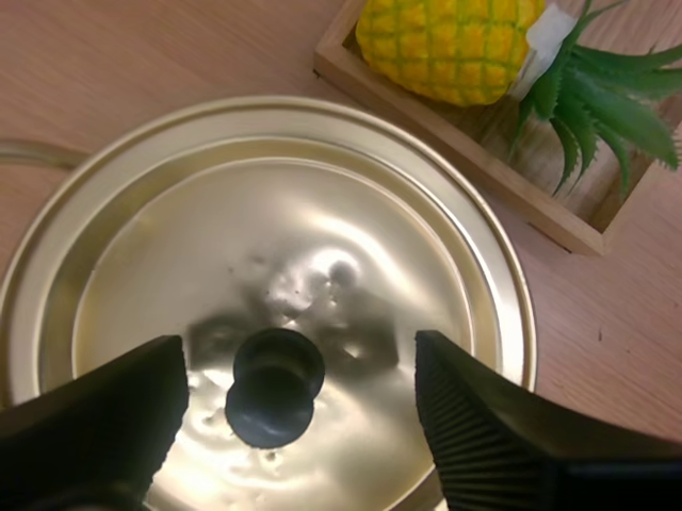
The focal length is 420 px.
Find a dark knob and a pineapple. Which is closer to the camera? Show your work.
Dark knob: pixel (273, 393), depth: about 10.6 cm
Pineapple: pixel (458, 52), depth: about 14.3 cm
Compare the depths: 10.6 < 14.3
Answer: dark knob
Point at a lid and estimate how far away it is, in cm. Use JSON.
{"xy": [240, 217], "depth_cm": 13.3}
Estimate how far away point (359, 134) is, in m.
0.129
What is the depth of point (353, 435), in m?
0.141
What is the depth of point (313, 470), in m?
0.141
